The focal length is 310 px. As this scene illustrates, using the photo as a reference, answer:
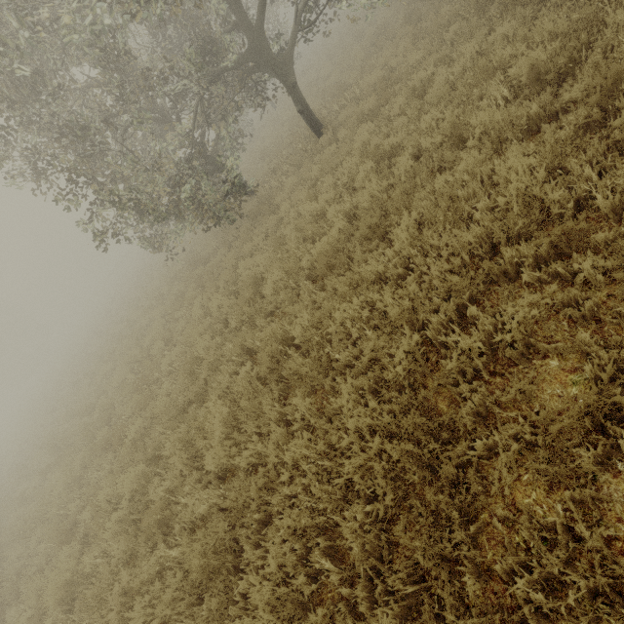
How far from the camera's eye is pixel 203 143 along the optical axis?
12.1 metres

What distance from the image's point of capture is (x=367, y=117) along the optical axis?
9.07 metres

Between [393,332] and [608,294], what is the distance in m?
2.00

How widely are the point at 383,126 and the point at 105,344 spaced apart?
1942 cm

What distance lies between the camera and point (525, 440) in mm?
2666

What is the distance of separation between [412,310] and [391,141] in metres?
4.68

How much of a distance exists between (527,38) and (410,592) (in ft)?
25.2

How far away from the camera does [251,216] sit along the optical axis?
1153 centimetres

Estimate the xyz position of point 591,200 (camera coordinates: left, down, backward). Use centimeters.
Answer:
(-289, -115, -322)

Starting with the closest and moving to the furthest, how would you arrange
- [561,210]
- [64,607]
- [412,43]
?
[561,210], [64,607], [412,43]

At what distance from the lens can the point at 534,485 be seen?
223 centimetres

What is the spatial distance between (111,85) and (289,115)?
1330cm

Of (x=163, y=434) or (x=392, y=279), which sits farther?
(x=163, y=434)

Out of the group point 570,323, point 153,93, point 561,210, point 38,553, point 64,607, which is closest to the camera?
point 570,323

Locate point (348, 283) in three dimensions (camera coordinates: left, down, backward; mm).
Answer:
(-533, -420, -4551)

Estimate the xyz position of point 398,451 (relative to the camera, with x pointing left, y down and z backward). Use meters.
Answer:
(-0.75, 1.21, -2.71)

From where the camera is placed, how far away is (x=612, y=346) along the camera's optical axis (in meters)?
2.48

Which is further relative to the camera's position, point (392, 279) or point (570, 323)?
point (392, 279)

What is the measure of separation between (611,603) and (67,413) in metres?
18.7

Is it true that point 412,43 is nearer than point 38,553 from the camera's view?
No

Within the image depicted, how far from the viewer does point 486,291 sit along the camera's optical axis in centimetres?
369

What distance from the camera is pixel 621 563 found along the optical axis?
171 cm

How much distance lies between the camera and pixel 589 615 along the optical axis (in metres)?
1.77
